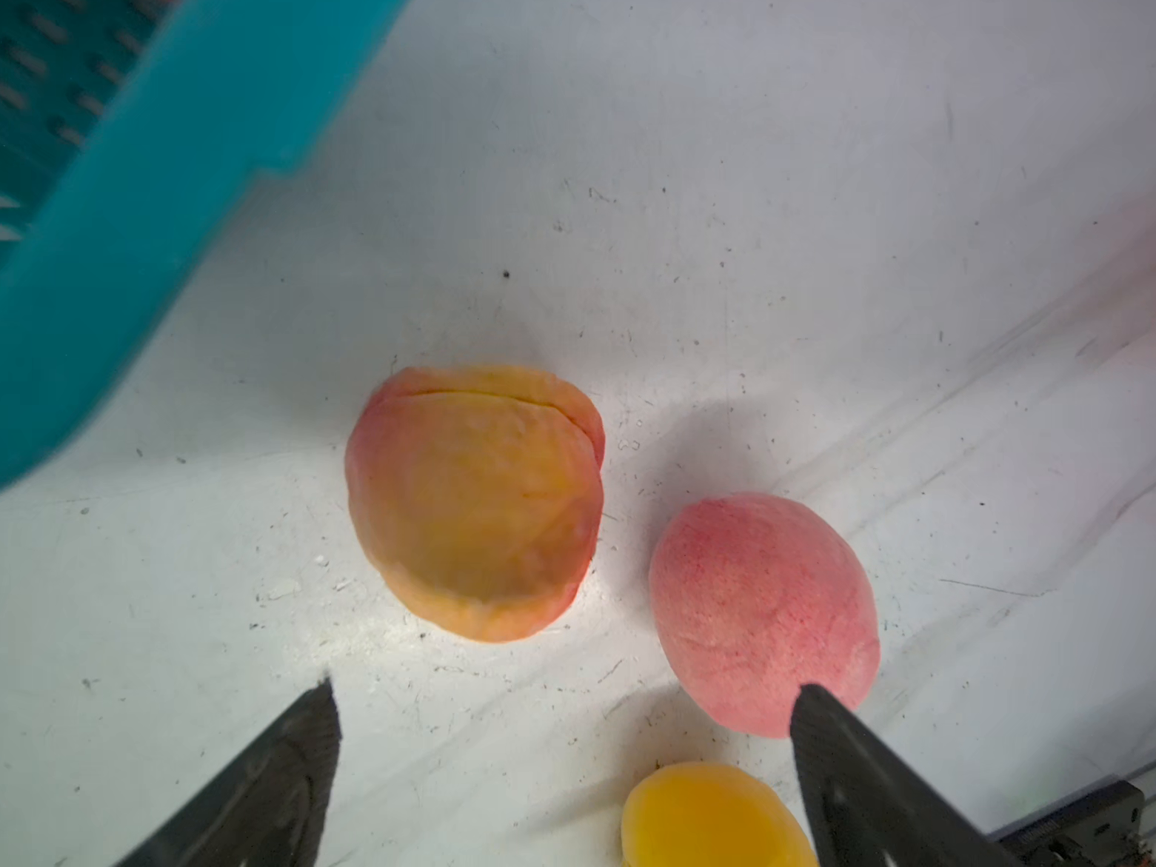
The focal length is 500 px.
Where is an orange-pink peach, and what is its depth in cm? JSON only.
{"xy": [476, 500], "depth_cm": 11.1}
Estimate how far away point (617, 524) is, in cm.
19.4
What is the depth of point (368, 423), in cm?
12.4
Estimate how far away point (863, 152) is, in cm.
20.0
